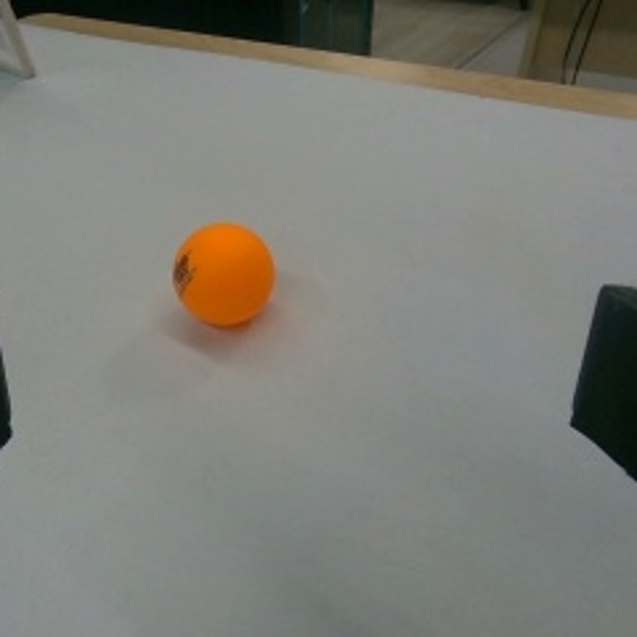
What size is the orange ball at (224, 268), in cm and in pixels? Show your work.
Physical span: about 3.9 cm
Endpoints: (224, 224), (224, 325)
Span in pixels = 325 - 224 = 101 px
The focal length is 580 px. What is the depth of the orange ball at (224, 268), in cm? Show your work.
Distance = focal length * physical span / span in pixels = 580 * 3.9 / 101 = 22.4 cm
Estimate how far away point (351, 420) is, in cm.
19.7
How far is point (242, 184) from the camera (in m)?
0.33
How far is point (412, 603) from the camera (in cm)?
15.0
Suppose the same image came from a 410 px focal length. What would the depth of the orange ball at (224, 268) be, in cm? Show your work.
Distance = focal length * physical span / span in pixels = 410 * 3.9 / 101 = 15.8 cm
